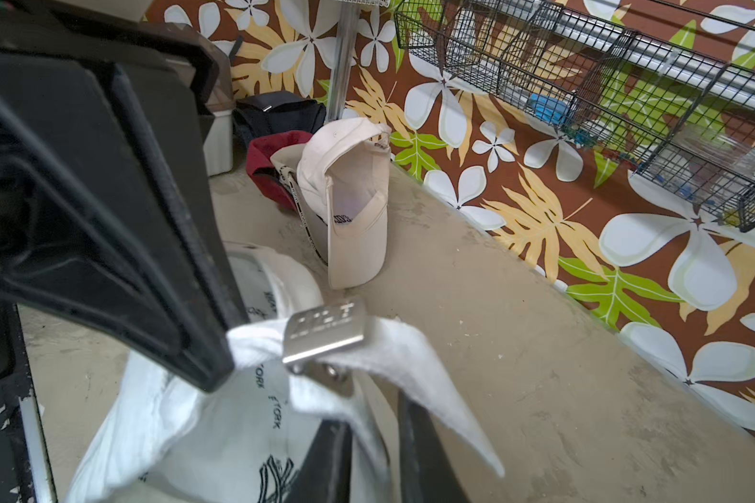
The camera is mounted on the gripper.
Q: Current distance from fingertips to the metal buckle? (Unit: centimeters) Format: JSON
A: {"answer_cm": 3.2}
